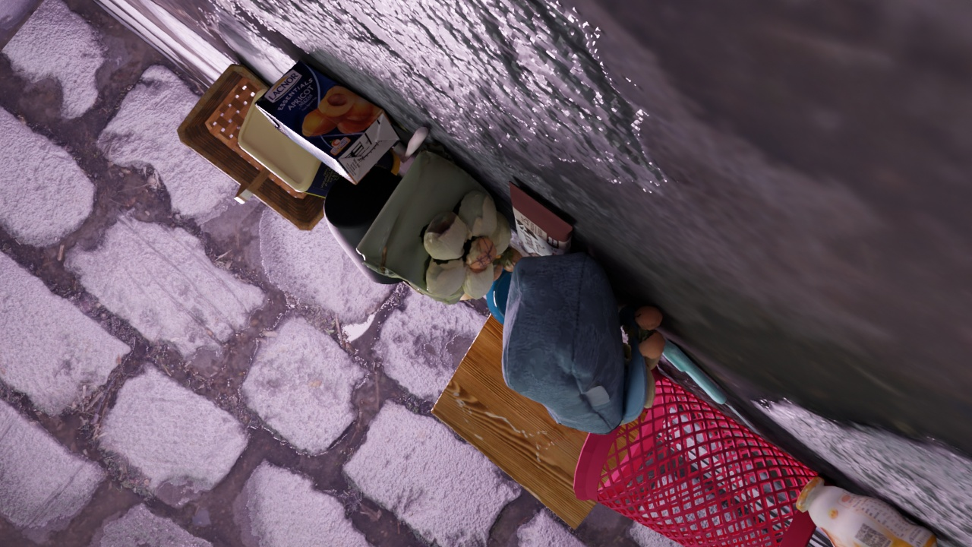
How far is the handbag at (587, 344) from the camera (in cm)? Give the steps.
Edges: (583, 253), (583, 432)
Actual span across the line of sight: about 14.6 cm
Span in pixels = 432 - 253 = 179 px
Focal length: about 700 px
Distance = focal length * actual span / span in pixels = 700 * 14.6 / 179 = 57.1 cm
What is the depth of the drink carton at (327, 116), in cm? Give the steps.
Edges: (276, 82), (380, 158)
Actual span across the line of sight: about 11.7 cm
Span in pixels = sqrt((380 - 276)^2 + (158 - 82)^2) = 129 px
Distance = focal length * actual span / span in pixels = 700 * 11.7 / 129 = 63.5 cm
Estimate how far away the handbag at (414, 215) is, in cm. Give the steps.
Edges: (382, 205), (494, 279)
Actual span across the line of sight: about 11.8 cm
Span in pixels = sqrt((494 - 382)^2 + (279 - 205)^2) = 134 px
Distance = focal length * actual span / span in pixels = 700 * 11.8 / 134 = 61.6 cm
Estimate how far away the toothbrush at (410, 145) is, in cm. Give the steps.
Edges: (396, 154), (429, 130)
Actual span across the line of sight: about 3.6 cm
Span in pixels = sqrt((429 - 396)^2 + (154 - 130)^2) = 41 px
Distance = focal length * actual span / span in pixels = 700 * 3.6 / 41 = 61.5 cm
